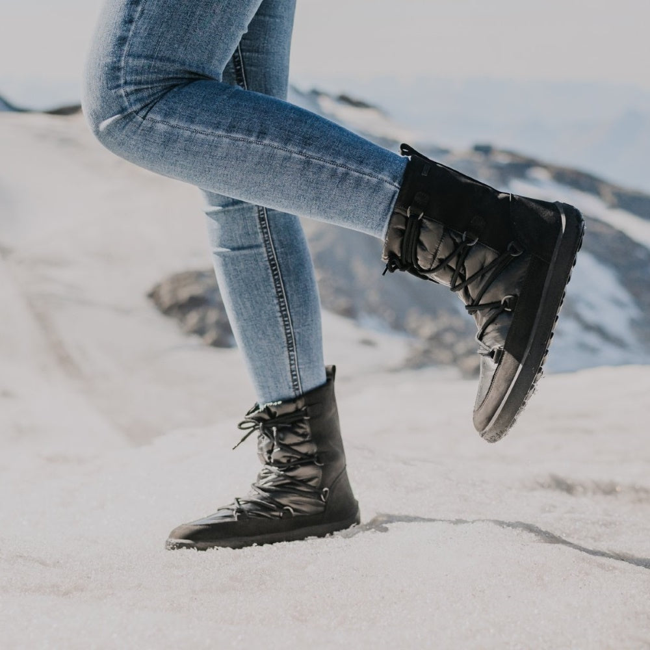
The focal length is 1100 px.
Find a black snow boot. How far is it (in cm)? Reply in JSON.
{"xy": [487, 272], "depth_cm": 120.9}
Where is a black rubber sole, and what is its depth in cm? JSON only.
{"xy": [541, 327], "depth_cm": 120.5}
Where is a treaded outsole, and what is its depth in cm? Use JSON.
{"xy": [539, 370], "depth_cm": 121.6}
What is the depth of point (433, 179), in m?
1.17
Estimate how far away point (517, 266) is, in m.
1.21
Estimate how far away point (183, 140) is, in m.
1.13
